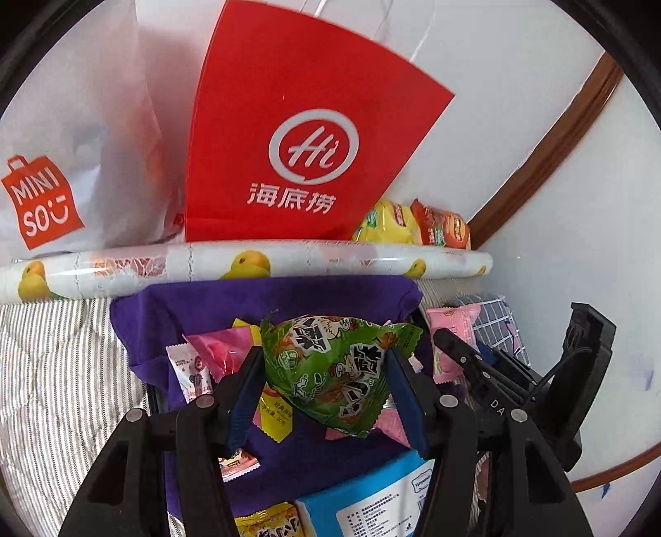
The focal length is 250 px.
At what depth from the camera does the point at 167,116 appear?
206 mm

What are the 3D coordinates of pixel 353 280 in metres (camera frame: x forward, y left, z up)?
(0.311, -0.033, 0.008)

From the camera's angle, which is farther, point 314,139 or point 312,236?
point 312,236

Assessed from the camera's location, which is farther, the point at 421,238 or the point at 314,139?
the point at 421,238

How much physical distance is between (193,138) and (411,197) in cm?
43.8

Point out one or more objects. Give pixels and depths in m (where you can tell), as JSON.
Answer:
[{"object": "blue box", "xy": [372, 496], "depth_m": 0.150}, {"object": "red paper bag", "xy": [298, 153], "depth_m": 0.208}, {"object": "green snack packet", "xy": [335, 368], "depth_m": 0.108}, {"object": "purple cloth", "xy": [256, 302], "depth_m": 0.258}, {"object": "white Miniso bag", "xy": [62, 165]}, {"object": "duck-print roll", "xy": [248, 264], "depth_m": 0.236}]

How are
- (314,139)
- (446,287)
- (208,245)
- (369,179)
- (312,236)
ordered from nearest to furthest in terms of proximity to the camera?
(314,139) → (208,245) → (369,179) → (312,236) → (446,287)

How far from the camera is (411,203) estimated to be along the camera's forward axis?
500mm

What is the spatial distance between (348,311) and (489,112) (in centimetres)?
44.9

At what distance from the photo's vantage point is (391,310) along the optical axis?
0.330 meters

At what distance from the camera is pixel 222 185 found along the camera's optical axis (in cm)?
21.6

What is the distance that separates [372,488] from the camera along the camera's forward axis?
155 mm

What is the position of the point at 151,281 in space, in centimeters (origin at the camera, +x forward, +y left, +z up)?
(19.3, 16.0, 0.6)

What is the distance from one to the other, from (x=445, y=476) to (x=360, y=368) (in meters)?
0.069

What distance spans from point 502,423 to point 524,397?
0.124 metres

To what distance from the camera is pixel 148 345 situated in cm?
16.9

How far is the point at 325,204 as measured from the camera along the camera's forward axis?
27.6 cm

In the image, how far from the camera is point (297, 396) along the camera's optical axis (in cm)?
10.4
